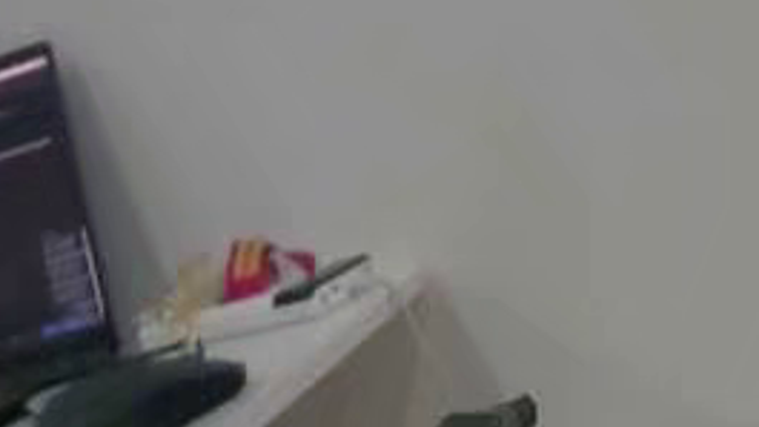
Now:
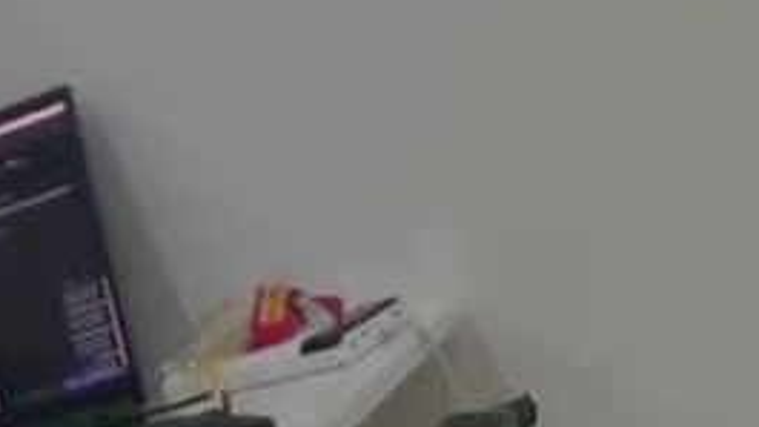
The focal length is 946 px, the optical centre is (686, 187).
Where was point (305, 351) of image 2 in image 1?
[277, 303]
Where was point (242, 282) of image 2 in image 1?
[217, 237]
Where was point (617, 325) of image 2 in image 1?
[580, 289]
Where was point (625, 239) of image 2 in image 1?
[590, 206]
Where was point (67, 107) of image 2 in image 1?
[48, 61]
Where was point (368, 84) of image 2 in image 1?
[345, 49]
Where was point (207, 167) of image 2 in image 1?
[186, 124]
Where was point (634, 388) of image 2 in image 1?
[595, 349]
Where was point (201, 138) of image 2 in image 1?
[181, 96]
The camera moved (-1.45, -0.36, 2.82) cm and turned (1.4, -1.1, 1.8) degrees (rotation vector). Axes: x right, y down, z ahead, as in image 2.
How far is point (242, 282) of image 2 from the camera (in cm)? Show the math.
Match in image 1: (217, 237)
Lens distortion: small
With the camera's turn undone = (217, 237) rotated by (-1.4, 1.1, -1.8) degrees = (241, 274)
Parallax in y = 274 − 282 = -8 px, too small to triangulate
Depth by eye ≈ 73.5 cm
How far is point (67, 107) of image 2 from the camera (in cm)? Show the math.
Match in image 1: (48, 61)
Lens distortion: too large to triangulate
Depth by eye ≈ 72.4 cm
